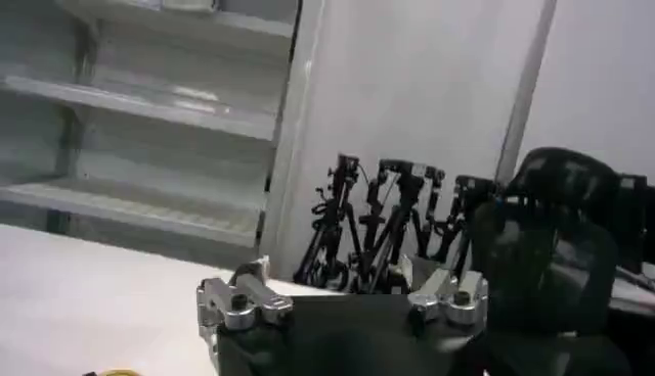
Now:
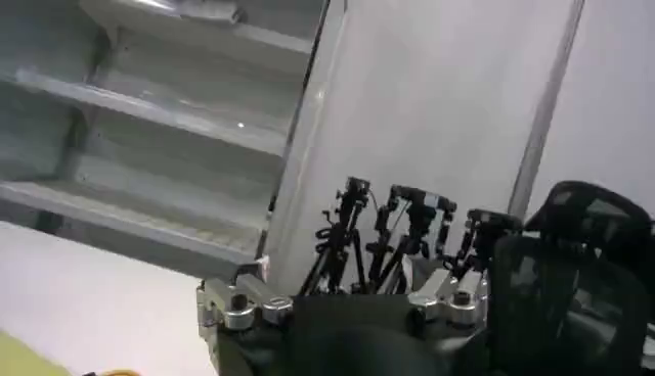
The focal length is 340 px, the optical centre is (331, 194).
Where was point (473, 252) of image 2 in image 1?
[461, 217]
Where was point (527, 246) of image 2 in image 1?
[508, 211]
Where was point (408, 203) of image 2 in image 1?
[398, 175]
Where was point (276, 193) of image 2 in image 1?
[271, 174]
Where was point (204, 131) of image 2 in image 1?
[194, 122]
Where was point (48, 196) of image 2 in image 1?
[54, 196]
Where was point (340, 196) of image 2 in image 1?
[331, 174]
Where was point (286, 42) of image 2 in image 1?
[265, 27]
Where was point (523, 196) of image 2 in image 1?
[511, 155]
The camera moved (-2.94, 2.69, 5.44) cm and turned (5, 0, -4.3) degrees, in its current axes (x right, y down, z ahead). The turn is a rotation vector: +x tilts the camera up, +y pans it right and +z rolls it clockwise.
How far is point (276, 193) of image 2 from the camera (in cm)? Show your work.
Same point in image 1: (271, 174)
Lens distortion: small
Corrected for the turn = (271, 174) rotated by (-5, 0, 4.3) degrees = (272, 199)
Disparity in y = 199 − 193 = 6 px, too small to triangulate
Depth by eye ≈ 96.0 cm
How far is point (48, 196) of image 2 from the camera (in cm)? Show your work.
Same point in image 1: (54, 196)
Lens distortion: small
Corrected for the turn = (54, 196) rotated by (-5, 0, 4.3) degrees = (53, 205)
Disparity in y = 205 − 196 = 9 px, too small to triangulate
Depth by eye ≈ 108.1 cm
